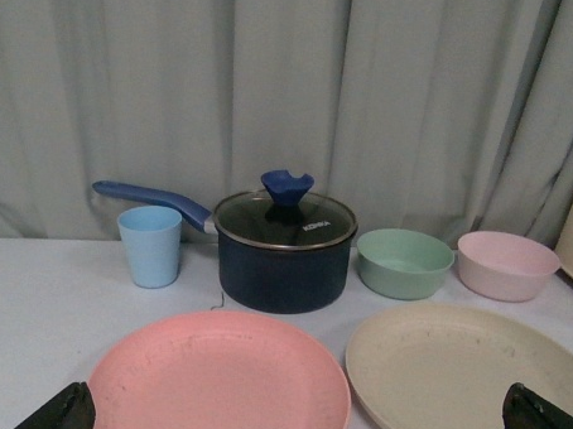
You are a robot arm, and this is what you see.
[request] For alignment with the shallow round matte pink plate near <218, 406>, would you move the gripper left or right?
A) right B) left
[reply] B
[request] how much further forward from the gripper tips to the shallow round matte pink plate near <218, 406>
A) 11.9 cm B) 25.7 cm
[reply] B
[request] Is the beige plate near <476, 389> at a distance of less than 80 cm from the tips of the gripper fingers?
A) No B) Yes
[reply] B
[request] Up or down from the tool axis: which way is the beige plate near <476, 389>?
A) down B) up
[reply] A
